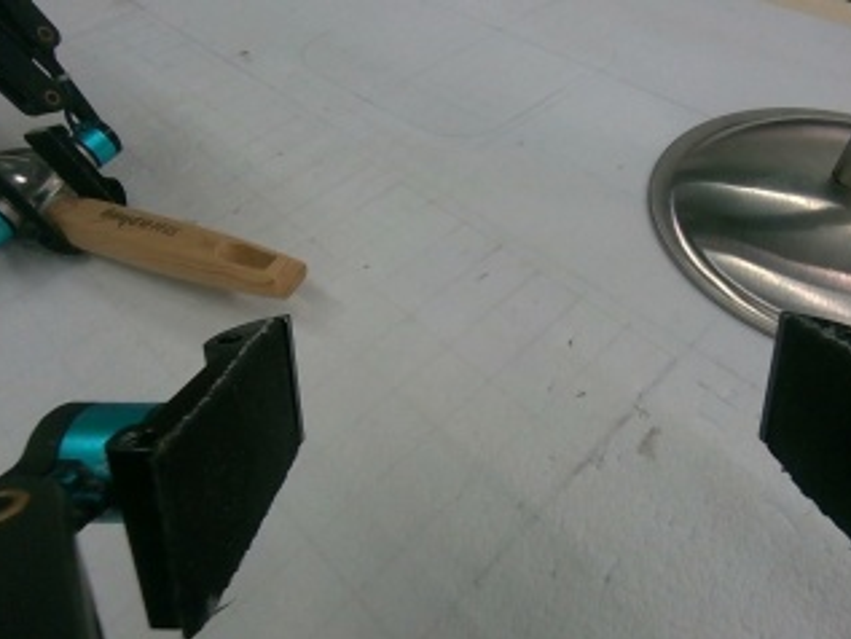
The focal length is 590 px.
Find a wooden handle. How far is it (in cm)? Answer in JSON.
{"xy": [154, 242], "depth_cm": 20.7}
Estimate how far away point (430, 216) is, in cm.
23.8
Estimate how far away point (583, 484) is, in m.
0.17
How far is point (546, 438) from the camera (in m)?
0.17
